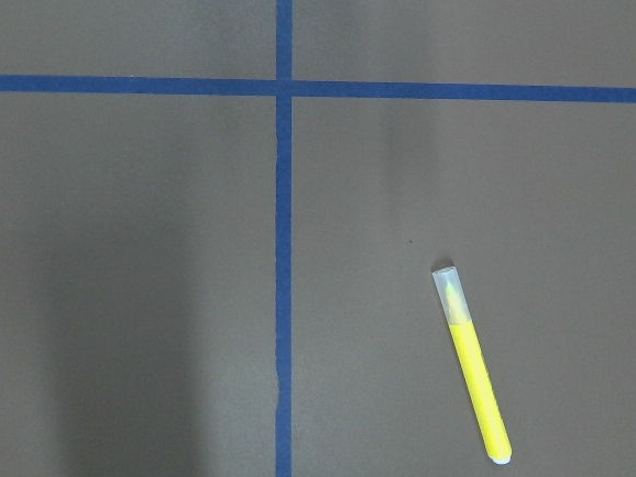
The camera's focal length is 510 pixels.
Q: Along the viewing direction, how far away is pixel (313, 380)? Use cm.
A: 33.5 cm
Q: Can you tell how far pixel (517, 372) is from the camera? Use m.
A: 0.348 m
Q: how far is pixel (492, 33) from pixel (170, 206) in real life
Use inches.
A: 9.4 in
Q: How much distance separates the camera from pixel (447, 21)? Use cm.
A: 32.9 cm
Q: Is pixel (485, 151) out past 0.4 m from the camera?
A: No
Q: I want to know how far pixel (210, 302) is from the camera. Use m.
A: 0.326 m
